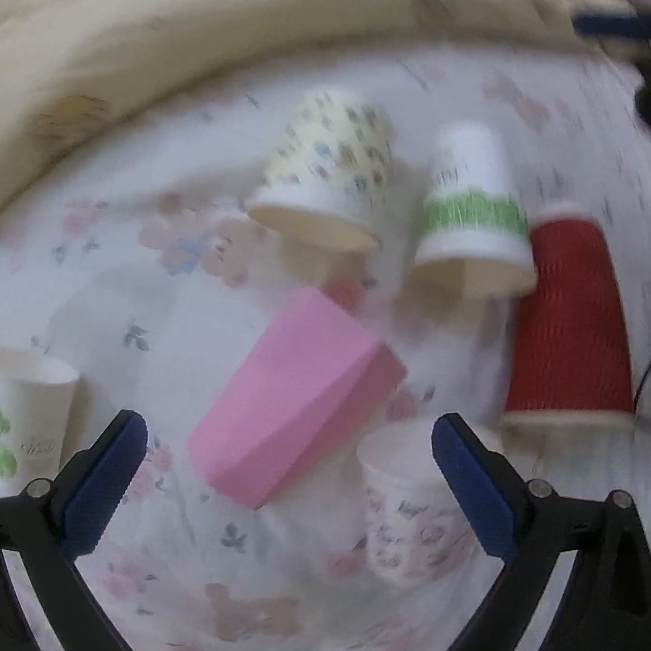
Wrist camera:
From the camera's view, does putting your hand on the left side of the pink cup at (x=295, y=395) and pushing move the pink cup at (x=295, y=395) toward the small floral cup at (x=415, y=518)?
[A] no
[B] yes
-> [B]
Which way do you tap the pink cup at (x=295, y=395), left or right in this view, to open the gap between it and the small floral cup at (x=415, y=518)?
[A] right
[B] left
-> [B]
